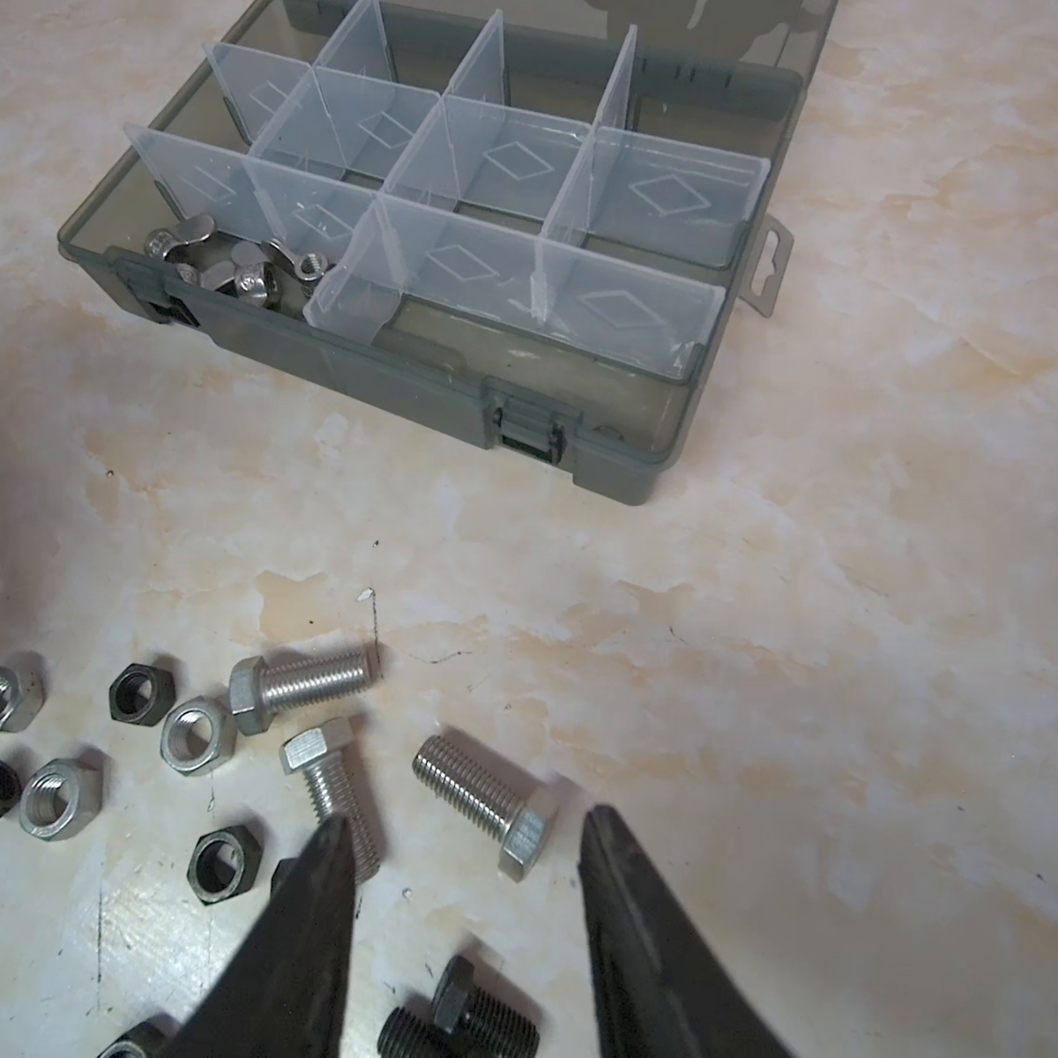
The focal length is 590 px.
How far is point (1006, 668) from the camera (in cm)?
20.8
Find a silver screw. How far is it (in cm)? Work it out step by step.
Position in the image: (481, 805)
Endpoints: (413, 760), (544, 842)
Span in pixels = √((544 - 413)² + (842 - 760)²) = 155 px
Actual span ≈ 5.0 cm
Depth = focal length · actual span / span in pixels = 590 · 5.0 / 155 = 19.0 cm
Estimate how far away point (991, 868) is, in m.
0.188
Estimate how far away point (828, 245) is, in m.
0.285
